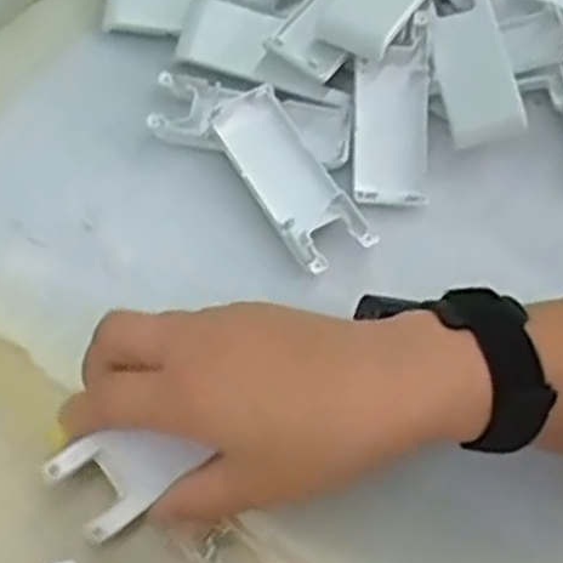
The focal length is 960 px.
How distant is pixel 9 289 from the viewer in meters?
0.451

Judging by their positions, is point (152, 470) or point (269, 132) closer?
point (152, 470)

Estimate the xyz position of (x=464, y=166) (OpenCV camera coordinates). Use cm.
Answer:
(9.5, -6.0, 49.9)

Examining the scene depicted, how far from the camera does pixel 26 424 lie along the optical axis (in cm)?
41.2

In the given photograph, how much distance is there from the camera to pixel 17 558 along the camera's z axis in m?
0.384

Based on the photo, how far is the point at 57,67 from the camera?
50.7cm

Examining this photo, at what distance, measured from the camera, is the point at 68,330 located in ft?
1.454

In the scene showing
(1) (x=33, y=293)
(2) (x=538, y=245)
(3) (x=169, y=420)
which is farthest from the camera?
(2) (x=538, y=245)

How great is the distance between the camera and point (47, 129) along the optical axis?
1.624ft

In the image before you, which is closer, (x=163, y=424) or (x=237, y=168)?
(x=163, y=424)

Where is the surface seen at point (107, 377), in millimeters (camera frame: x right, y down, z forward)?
(-68, 38, 375)

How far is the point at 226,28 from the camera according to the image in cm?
51.0

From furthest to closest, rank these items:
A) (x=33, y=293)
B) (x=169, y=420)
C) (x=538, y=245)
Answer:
(x=538, y=245)
(x=33, y=293)
(x=169, y=420)

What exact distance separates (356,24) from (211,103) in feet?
0.281

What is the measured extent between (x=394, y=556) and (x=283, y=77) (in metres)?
0.254

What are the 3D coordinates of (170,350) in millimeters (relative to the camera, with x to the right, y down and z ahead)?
(-43, 26, 370)

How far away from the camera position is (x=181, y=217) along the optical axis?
18.94 inches

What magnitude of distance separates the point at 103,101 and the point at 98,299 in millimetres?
116

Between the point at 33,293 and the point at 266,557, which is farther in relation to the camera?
the point at 33,293

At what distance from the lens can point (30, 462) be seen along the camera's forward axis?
402 mm

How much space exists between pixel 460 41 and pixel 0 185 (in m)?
0.265

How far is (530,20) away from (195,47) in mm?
178

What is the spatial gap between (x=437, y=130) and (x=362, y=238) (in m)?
0.077
